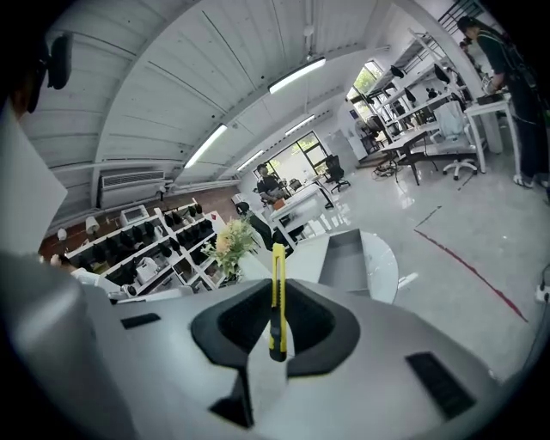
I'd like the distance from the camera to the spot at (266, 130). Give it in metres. 3.66
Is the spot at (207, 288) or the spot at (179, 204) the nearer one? spot at (207, 288)
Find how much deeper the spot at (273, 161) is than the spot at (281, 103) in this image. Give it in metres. 1.83
